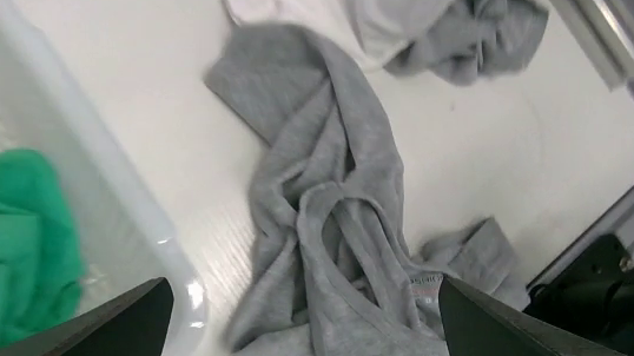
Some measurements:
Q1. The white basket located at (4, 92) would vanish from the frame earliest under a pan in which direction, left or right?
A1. Right

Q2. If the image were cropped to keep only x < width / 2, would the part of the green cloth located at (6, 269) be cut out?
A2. No

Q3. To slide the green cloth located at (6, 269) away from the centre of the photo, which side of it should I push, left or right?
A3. Right

